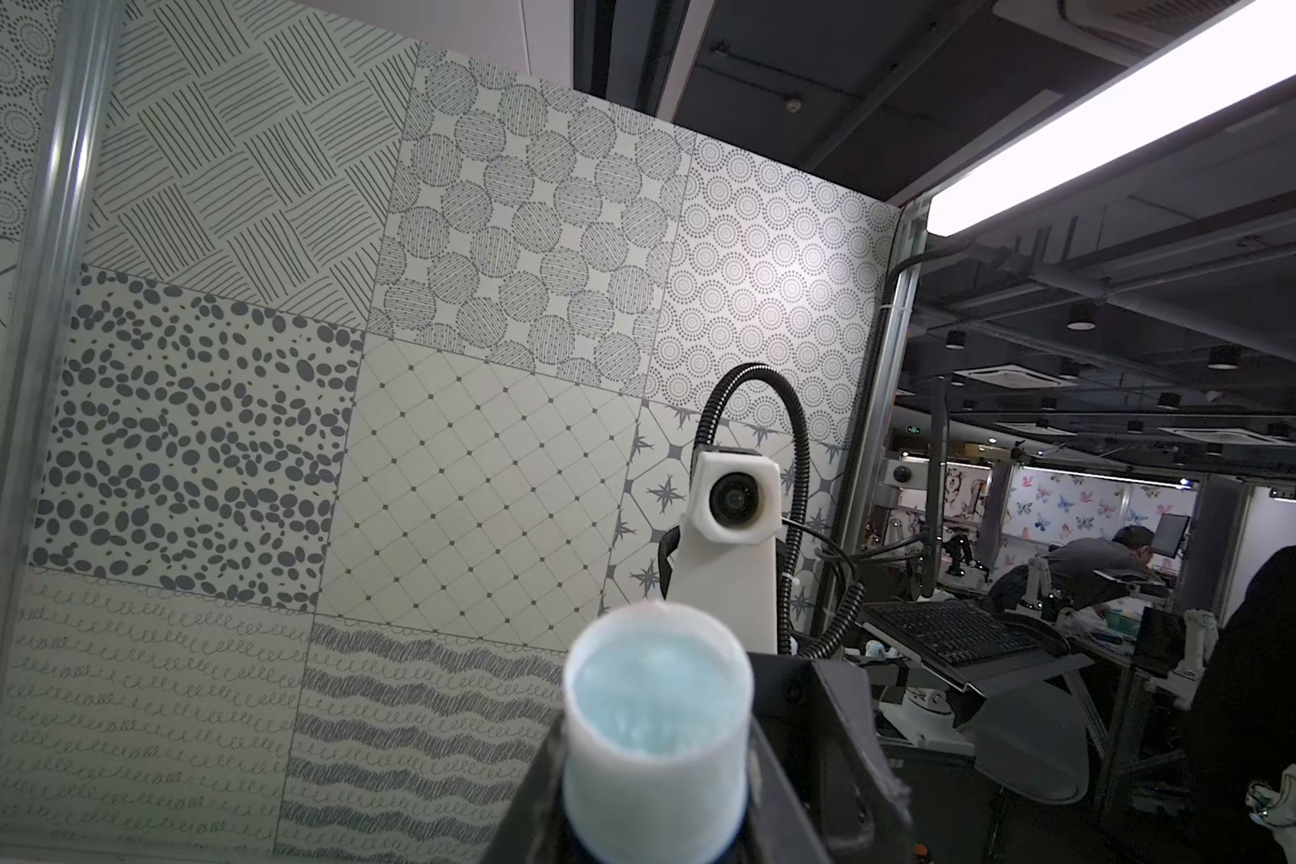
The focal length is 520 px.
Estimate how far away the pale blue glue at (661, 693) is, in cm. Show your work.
Physical size ≈ 2.1 cm
Endpoints: (574, 686), (729, 700)
Apparent size = √((729 − 574)² + (700 − 686)²) = 156 px
Distance = focal length × physical size / apparent size = 520 × 2.1 / 156 = 7.0 cm
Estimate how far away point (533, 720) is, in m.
0.707
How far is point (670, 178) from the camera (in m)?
0.705
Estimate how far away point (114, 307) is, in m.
0.620
